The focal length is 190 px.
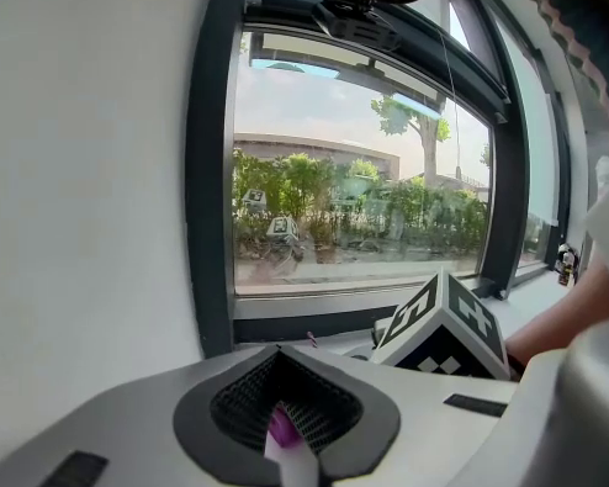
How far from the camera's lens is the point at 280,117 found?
0.315 m

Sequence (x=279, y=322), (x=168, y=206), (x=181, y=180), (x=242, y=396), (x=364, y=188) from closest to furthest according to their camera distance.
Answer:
(x=242, y=396) < (x=168, y=206) < (x=181, y=180) < (x=279, y=322) < (x=364, y=188)

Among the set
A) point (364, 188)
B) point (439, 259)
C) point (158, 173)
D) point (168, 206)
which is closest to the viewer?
point (158, 173)

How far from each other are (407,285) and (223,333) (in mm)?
466

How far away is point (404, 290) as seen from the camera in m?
0.447

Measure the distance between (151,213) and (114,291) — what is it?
2.58 inches

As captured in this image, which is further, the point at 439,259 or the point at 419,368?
the point at 439,259

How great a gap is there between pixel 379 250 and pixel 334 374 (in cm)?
40.7

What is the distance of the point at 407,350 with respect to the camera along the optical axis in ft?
0.293

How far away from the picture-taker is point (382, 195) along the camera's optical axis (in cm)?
41.1

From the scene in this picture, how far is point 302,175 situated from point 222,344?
32.2 cm

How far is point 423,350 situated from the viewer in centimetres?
8.6

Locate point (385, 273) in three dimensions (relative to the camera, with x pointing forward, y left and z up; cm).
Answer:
(45.7, -20.5, -7.2)

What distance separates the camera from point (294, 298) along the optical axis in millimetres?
370

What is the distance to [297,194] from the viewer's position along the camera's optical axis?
355 millimetres

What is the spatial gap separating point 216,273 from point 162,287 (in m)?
0.081

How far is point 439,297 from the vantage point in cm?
9.4

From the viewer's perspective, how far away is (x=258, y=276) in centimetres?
36.6

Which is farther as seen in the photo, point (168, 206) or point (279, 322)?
point (279, 322)

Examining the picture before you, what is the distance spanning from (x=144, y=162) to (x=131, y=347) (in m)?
0.123

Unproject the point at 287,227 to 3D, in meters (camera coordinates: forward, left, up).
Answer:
(0.364, 0.032, 0.032)

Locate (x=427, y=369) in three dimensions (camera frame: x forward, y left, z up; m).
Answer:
(0.083, -0.070, -0.067)
